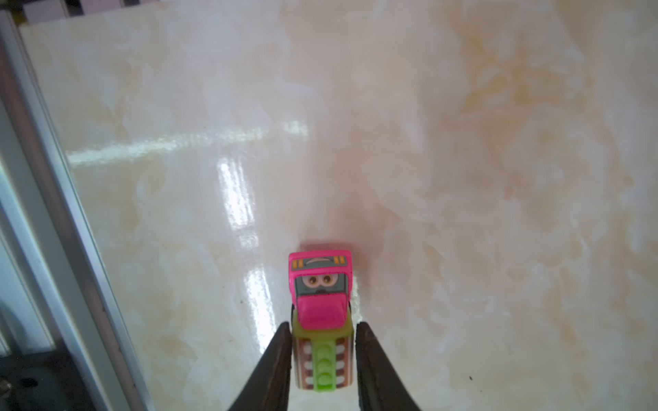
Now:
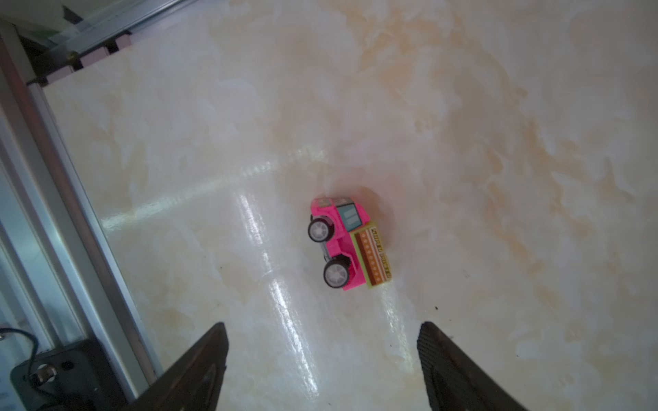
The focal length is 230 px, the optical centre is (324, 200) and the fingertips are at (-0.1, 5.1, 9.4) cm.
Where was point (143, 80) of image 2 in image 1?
[175, 54]
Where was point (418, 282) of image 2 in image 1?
[458, 351]
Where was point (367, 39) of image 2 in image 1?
[479, 76]
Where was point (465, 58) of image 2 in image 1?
[583, 128]
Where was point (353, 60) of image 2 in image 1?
[456, 99]
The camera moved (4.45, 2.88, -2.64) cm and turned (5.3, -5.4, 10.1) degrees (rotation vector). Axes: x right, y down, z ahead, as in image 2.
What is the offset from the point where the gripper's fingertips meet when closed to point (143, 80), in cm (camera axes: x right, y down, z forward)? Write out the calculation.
Match in image 1: (175, 54)
Lens distortion: small
With the camera's turn undone = (175, 54) rotated by (-5.3, 5.4, -10.1) degrees = (191, 112)
Shift in x = 191 − 143 = 48 px
Pixels from centre = 191 − 324 = -133 px
Depth = (focal length × move right − pixels from centre × move ahead) ÷ shift = (230 × 4.45 − (-133) × (-2.64)) ÷ 48 = (1023.5 − 351.12) ÷ 48 = 672.38 ÷ 48 = 14.0 cm
Right of the camera ≈ -11.0 cm
Down from the camera ≈ -6.8 cm
Offset = (right, down, depth) − fingertips = (-11.0, -6.8, 14.0) − (-0.1, 5.1, 9.4) = (-10.9, -11.9, 4.6) cm
Is that point where the fingertips would close? no
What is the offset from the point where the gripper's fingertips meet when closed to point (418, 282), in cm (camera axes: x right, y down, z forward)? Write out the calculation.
Match in image 1: (458, 351)
Lens distortion: small
With the camera's turn undone = (458, 351) rotated by (-5.3, 5.4, -10.1) degrees = (530, 363)
Shift in x = 530 − 418 = 112 px
Pixels from centre = 530 − 324 = 206 px
Depth = (focal length × move right − pixels from centre × move ahead) ÷ shift = (230 × 4.45 − 206 × (-2.64)) ÷ 112 = (1023.5 − (-543.84)) ÷ 112 = 1567.34 ÷ 112 = 14.0 cm
Right of the camera ≈ 5.7 cm
Down from the camera ≈ 4.6 cm
Offset = (right, down, depth) − fingertips = (5.7, 4.6, 14.0) − (-0.1, 5.1, 9.4) = (5.8, -0.5, 4.6) cm
Is that point where the fingertips would close? no
